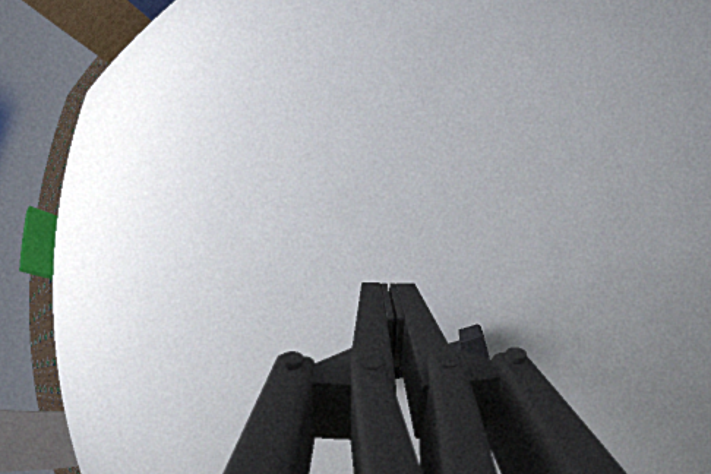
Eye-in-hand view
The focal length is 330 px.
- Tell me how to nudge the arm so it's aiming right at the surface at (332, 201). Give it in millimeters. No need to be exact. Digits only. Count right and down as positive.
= (-26, -27)
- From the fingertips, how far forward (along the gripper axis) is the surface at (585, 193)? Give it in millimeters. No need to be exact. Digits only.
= 34
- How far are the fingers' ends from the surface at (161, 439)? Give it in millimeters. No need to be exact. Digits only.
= 254
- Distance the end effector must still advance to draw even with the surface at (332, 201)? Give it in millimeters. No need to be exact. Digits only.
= 85
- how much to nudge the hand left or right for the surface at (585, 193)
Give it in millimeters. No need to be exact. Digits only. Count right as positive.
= 106
